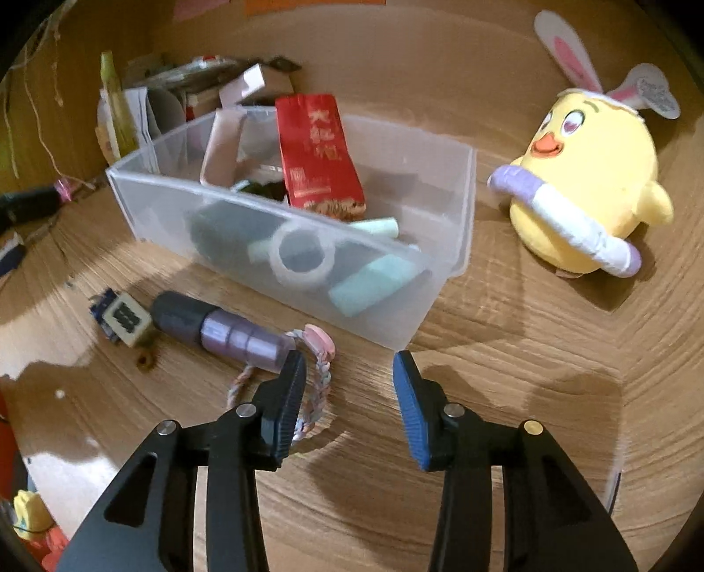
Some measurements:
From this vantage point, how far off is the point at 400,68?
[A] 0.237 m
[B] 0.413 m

A

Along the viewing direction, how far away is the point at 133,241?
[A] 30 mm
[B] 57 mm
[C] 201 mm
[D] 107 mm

C

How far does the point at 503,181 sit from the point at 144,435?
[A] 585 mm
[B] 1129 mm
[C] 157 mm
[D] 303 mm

D

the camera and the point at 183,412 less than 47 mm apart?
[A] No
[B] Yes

A

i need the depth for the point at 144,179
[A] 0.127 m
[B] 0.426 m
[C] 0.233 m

A

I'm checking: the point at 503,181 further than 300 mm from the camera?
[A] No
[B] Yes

A

